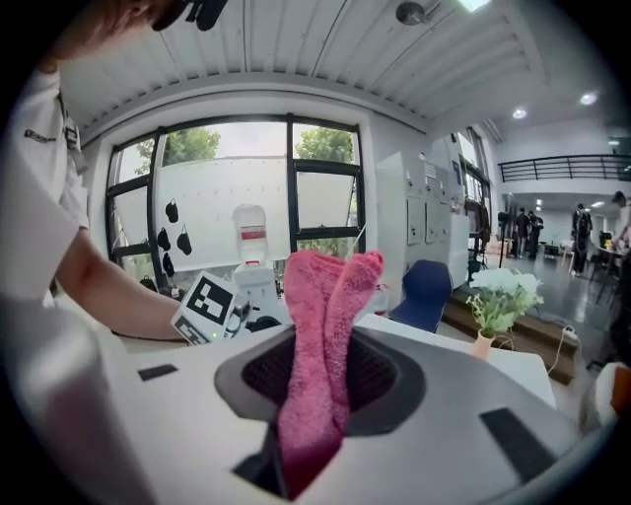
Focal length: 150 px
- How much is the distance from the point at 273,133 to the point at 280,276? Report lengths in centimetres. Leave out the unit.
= 176
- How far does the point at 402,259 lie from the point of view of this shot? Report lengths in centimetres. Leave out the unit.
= 133
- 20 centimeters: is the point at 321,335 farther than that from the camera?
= no
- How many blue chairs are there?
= There is one blue chair.
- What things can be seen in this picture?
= Pink socks, a table, a blue chair, white flowers in a vase, a water dispenser, windows, white cabinets and people.
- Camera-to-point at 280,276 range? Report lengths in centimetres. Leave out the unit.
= 169
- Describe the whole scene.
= A pair of fuzzy pink socks is held up in front of the camera, above a pale table in a bright white room. A person in a white shirt stands on the left, with large dark-framed windows behind. On the right are a blue chair, a vase of white flowers and an open area with people in the background.
